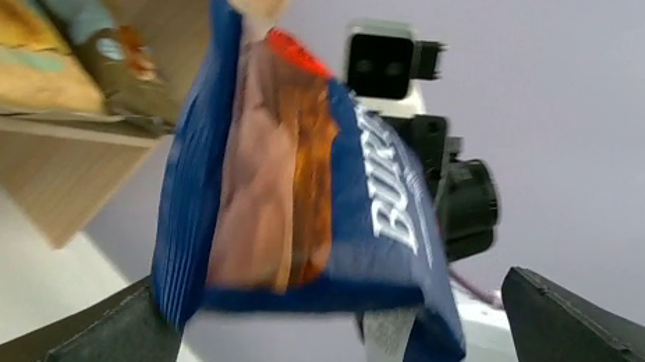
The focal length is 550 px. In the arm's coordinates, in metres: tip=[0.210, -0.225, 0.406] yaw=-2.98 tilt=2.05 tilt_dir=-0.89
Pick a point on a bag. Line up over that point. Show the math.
Bag: at (296, 209)
Where the gripper would land: (349, 284)
Offset right in the picture ≈ -0.024 m
Offset up in the picture ≈ 0.002 m
Picture right, in the arm's axes = (cos(yaw), sin(yaw)) = (cos(-2.98), sin(-2.98)) = (-0.987, -0.161)
Picture up, in the arm's axes = (-sin(yaw), cos(yaw)) = (0.161, -0.987)
Move = offset right * picture right + offset up * picture up = -0.024 * (-0.987, -0.161) + 0.002 * (0.161, -0.987) = (0.024, 0.002) m
Target = tip + move = (0.210, -0.225) + (0.024, 0.002) = (0.234, -0.223) m
Length of the move = sqrt(0.024^2 + 0.002^2) = 0.024 m
Lined up to begin with (within 0.02 m)? 0.024 >= 0.02, so no
